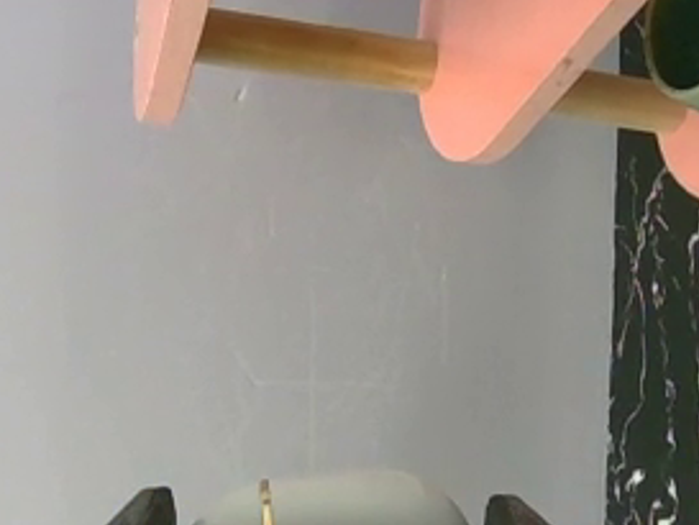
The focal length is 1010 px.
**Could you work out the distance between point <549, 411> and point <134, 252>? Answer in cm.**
33.1 cm

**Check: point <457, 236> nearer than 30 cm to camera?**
no

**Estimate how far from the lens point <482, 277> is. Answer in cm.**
76.1 cm

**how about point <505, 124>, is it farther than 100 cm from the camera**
no

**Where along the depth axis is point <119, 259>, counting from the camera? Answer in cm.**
68.9 cm

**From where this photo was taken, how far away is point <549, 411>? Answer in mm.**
763 mm

